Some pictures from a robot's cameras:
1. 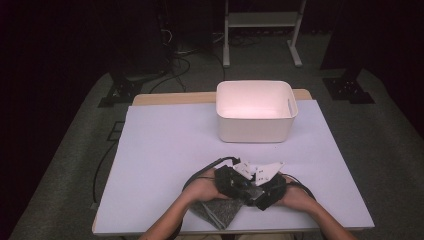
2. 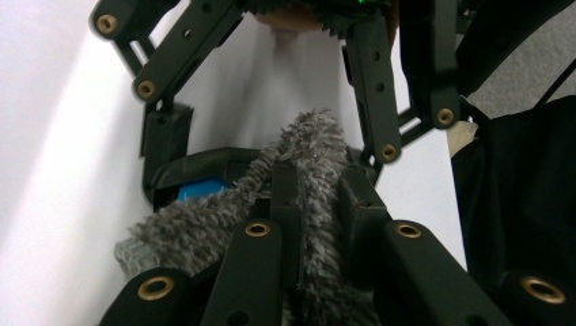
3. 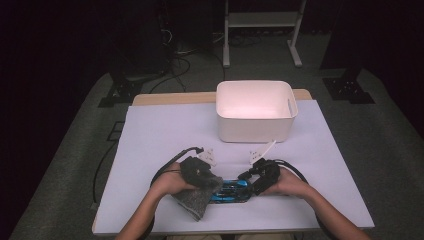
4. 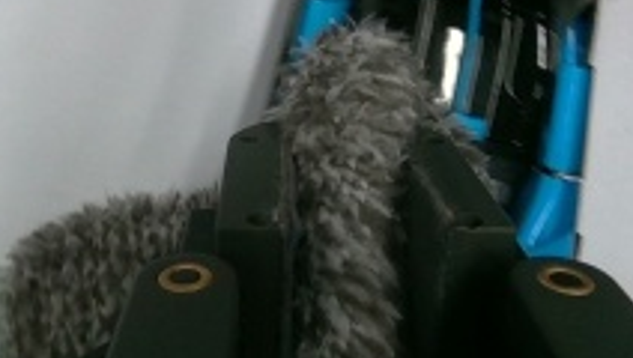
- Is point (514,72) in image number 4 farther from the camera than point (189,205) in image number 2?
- yes
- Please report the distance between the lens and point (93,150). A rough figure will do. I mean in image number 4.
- approx. 143 millimetres
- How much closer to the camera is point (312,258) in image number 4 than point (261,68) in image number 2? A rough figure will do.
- 81 millimetres
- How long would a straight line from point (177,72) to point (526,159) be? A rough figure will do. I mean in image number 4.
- approx. 79 millimetres
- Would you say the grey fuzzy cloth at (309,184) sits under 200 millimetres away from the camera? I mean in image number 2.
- yes
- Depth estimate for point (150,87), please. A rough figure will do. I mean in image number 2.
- approx. 101 millimetres
